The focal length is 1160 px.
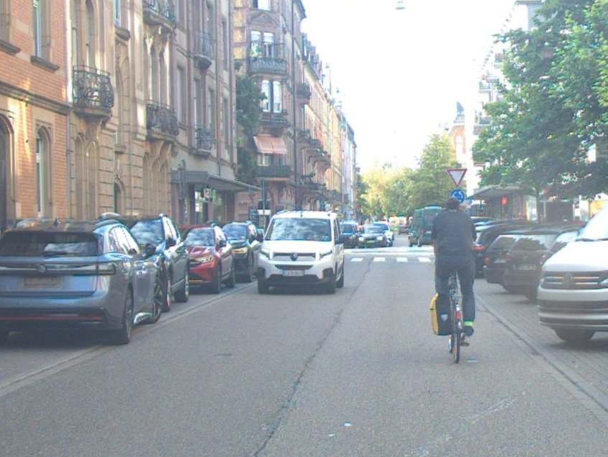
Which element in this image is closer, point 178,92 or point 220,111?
point 178,92

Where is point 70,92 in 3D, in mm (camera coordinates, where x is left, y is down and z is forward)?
(5659, -3154, 29035)

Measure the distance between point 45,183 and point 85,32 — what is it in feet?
15.6

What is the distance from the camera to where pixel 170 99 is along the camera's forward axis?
41.6 m

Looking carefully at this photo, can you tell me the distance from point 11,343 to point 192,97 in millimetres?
31712

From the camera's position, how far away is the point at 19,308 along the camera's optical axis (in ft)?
47.0

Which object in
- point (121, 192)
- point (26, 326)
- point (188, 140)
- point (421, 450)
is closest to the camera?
point (421, 450)

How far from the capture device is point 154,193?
39595 millimetres

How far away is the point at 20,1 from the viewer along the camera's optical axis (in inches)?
1005

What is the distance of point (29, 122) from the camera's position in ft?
85.1

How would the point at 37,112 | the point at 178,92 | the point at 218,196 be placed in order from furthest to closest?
the point at 218,196
the point at 178,92
the point at 37,112

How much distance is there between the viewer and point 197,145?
48345 millimetres

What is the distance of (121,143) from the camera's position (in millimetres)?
35460

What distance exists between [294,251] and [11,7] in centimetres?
775

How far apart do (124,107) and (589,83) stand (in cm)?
1524

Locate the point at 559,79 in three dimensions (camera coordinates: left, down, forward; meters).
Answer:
(-8.72, -4.85, 39.15)

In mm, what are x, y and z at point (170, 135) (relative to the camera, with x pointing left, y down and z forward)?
(4361, -2944, 39063)

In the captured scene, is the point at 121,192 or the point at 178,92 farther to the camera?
the point at 178,92

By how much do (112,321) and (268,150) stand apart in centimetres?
6532

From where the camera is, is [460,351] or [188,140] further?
[188,140]

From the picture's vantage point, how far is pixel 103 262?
1455 centimetres

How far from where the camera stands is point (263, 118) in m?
79.1

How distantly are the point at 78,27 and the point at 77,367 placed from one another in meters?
17.7
